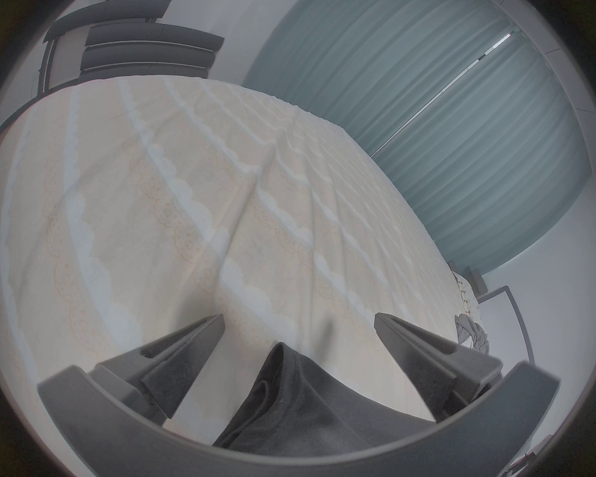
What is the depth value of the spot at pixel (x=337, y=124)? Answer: 47.3 in
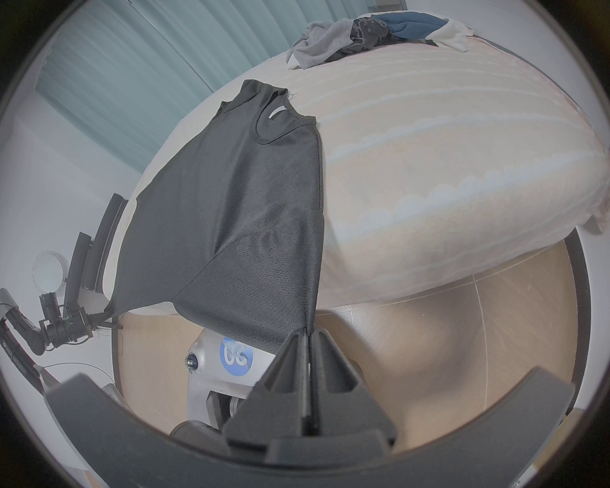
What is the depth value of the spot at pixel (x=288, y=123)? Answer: 6.9 in
